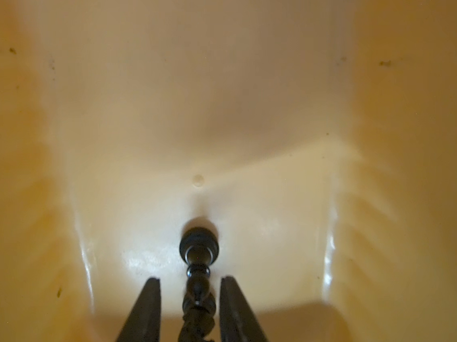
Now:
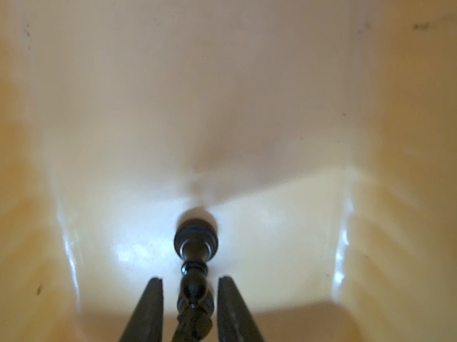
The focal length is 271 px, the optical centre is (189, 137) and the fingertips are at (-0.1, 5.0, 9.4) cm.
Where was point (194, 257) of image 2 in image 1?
[197, 261]
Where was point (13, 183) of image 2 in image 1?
[38, 196]
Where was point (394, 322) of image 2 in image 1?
[375, 318]
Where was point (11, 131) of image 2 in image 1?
[37, 151]
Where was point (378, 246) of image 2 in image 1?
[360, 251]
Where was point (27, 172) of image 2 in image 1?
[50, 186]
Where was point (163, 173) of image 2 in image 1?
[168, 187]
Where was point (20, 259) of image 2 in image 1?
[43, 265]
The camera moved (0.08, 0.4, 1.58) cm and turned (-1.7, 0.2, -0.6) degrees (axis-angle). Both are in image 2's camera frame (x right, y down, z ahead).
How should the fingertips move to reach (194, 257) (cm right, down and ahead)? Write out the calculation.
Match in image 1: (197, 261)
Lens distortion: small
Corrected for the turn = (197, 261) rotated by (1.7, -0.2, 0.6) degrees = (195, 251)
Parallax in y = 251 - 257 = -6 px, too small to triangulate
Estimated depth ≈ 11.8 cm
Right of the camera ≈ 0.2 cm
Down from the camera ≈ 4.9 cm
Offset = (right, down, depth) - fingertips = (0.2, 4.9, 11.8) - (-0.1, 5.0, 9.4) = (0.3, -0.1, 2.4) cm
Between the fingers? no
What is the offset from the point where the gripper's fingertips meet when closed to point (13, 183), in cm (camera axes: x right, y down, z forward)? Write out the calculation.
Match in image 1: (38, 196)
Lens distortion: small
Corrected for the turn = (38, 196) rotated by (1.7, -0.2, 0.6) degrees = (37, 186)
Parallax in x = 37 - 13 = 24 px
Pixels from centre = 37 - 189 = -152 px
Depth = (focal length × move right - pixels from centre × move ahead) / parallax = (271 × 0.08 - (-152) × 1.58) / 24 = (21.68 - (-240.16)) / 24 = 261.84 / 24 = 10.9 cm
Right of the camera ≈ -7.1 cm
Down from the camera ≈ 1.7 cm
Offset = (right, down, depth) - fingertips = (-7.1, 1.7, 10.9) - (-0.1, 5.0, 9.4) = (-7.0, -3.3, 1.5) cm
Between the fingers? no
